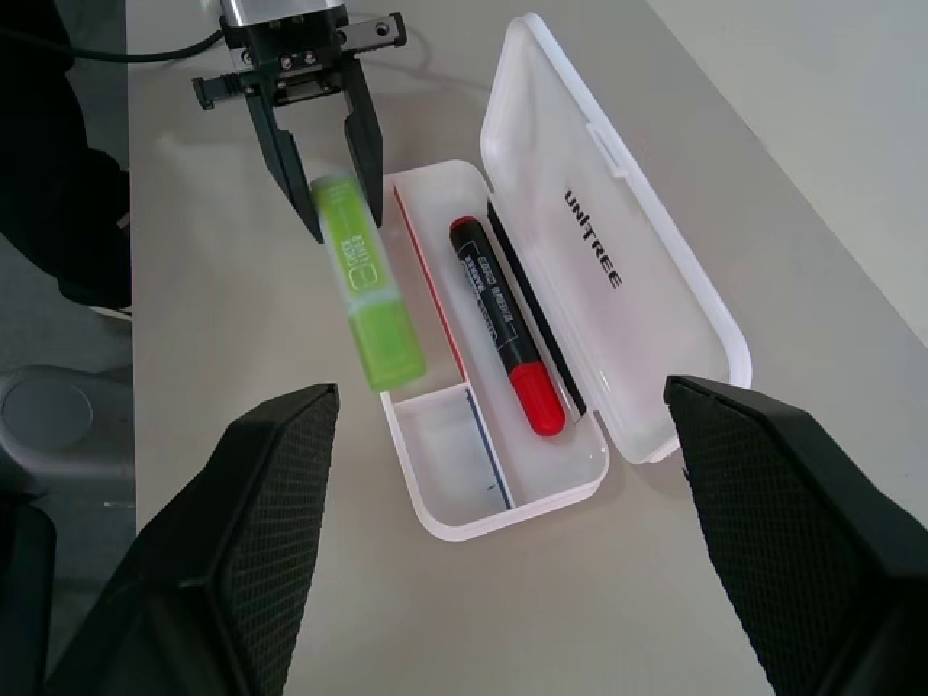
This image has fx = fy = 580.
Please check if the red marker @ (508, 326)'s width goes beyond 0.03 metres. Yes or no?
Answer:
no
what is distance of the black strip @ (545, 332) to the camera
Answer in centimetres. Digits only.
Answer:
28.2
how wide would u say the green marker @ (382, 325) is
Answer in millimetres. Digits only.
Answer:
21
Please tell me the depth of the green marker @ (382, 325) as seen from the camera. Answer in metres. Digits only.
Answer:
0.241
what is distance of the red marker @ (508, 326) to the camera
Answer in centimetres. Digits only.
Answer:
27.4
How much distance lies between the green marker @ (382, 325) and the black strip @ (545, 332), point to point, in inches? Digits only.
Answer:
3.4
